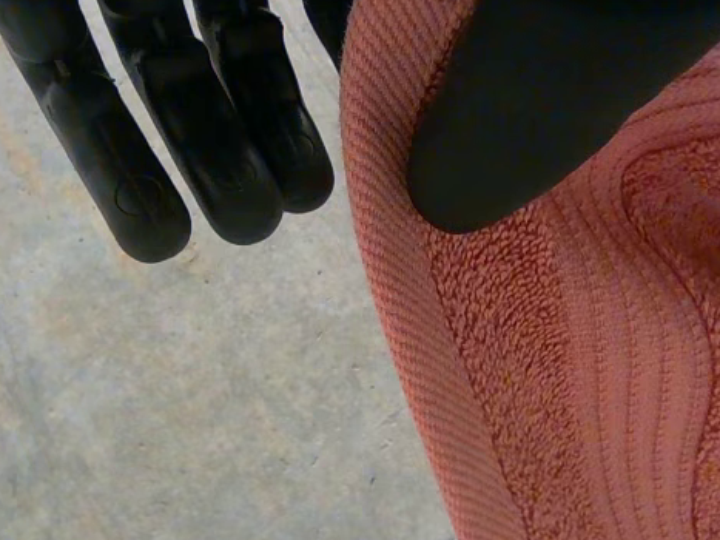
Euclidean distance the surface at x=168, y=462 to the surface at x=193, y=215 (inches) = 10.3
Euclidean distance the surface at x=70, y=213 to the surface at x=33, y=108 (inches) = 5.0
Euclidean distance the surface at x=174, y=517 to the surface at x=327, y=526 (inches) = 6.2
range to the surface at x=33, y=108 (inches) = 25.0
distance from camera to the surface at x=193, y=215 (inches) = 25.7
